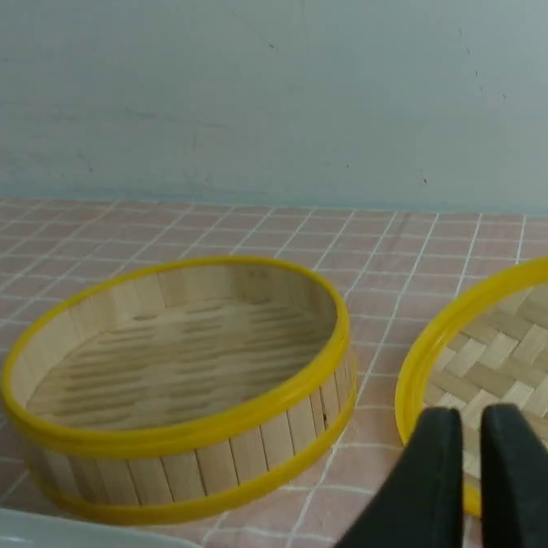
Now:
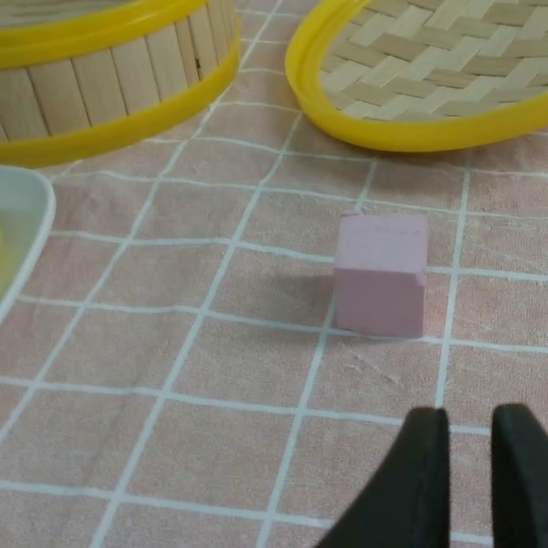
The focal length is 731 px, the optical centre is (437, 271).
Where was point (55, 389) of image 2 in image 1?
out of view
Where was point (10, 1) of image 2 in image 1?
[174, 356]
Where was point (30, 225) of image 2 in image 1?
out of view
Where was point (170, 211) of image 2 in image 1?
out of view
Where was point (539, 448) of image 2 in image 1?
on the gripper
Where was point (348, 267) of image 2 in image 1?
out of view
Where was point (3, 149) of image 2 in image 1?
[170, 509]
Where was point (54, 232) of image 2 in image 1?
out of view
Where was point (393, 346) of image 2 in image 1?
out of view
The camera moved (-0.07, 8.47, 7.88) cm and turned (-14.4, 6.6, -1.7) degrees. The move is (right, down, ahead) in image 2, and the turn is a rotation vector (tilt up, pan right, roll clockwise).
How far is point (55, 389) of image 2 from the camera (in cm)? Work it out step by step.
Same point in image 1: out of view, so can't triangulate
Estimated depth ≈ 26.9 cm
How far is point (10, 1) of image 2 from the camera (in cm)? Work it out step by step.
Same point in image 1: (174, 356)
Lens distortion: small
With the camera's turn undone = (174, 356) rotated by (14.4, -6.6, 1.7) degrees = (73, 161)
Shift in y = 161 - 1 = 160 px
Pixels from centre = 161 - 271 = -110 px
Depth = (focal length * move down - pixels from centre * move ahead) / shift = (731 * 8.47 - (-110) * 7.88) / 160 = (6191.57 - (-866.8)) / 160 = 7058.37 / 160 = 44.1 cm
